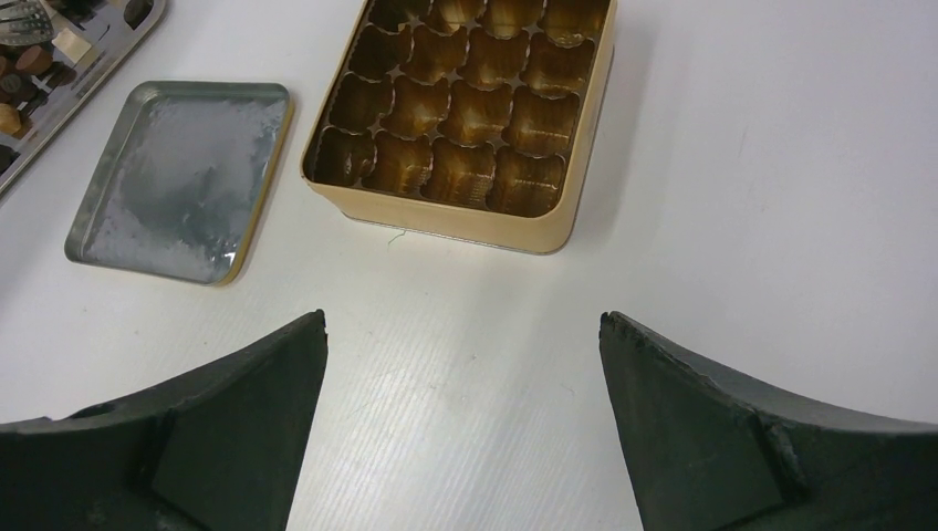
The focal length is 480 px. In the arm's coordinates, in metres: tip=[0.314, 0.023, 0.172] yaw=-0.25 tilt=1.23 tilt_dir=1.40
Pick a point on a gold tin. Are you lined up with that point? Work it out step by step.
Gold tin: at (450, 146)
Going straight down, the gripper lands at: (524, 375)
Gap right in the image ≈ -0.036 m
Gap up in the image ≈ 0.142 m
Image right, in the arm's axes = (cos(yaw), sin(yaw)) = (cos(-0.25), sin(-0.25)) = (0.969, -0.247)
Image up, in the arm's axes = (-sin(yaw), cos(yaw)) = (0.247, 0.969)
Move = gap right * image right + gap up * image up = -0.036 * (0.969, -0.247) + 0.142 * (0.247, 0.969) = (0.000, 0.146) m
Goal = tip + move = (0.314, 0.023) + (0.000, 0.146) = (0.314, 0.169) m
Length of the move = sqrt(0.000^2 + 0.146^2) = 0.146 m
Lined up (within 0.02 m)? 0.146 >= 0.02, so no
